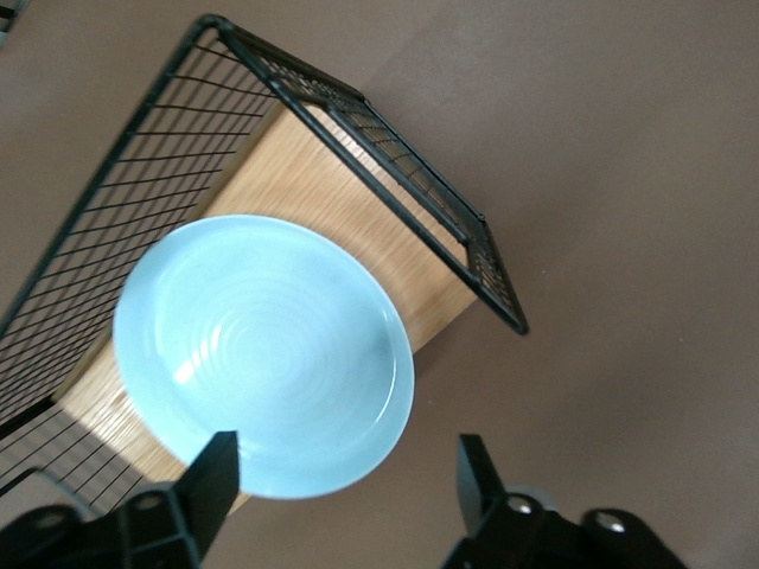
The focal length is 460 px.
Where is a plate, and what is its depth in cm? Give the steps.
Pixel: (254, 331)
Opposite edges: (124, 287), (405, 422)
Apparent size = sqrt((405 - 124)^2 + (422 - 287)^2) = 312 px
Real size: about 17.5 cm
Depth = focal length * real size / apparent size = 460 * 17.5 / 312 = 25.8 cm
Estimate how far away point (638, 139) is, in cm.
36.3
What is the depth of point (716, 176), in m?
0.362
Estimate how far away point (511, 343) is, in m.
0.430
